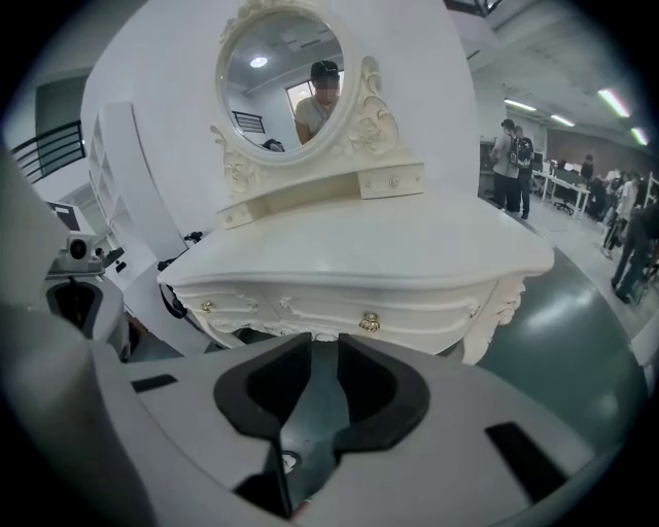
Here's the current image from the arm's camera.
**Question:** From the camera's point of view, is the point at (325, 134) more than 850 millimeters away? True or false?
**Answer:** False

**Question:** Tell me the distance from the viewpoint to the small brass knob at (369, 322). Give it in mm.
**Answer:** 220 millimeters

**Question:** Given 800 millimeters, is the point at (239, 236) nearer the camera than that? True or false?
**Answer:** True

